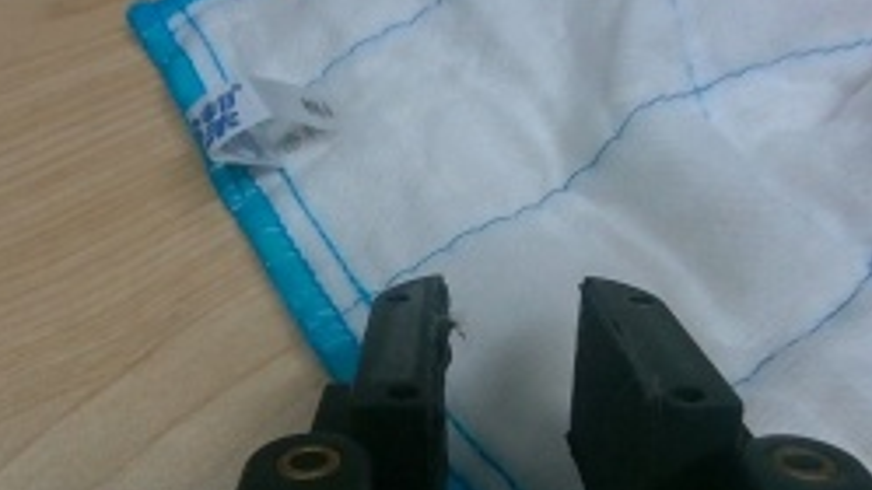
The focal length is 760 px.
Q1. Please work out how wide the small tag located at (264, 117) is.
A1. 1.6 centimetres

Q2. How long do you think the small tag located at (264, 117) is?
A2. 2.4 centimetres

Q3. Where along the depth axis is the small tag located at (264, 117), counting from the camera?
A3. 13.9 centimetres

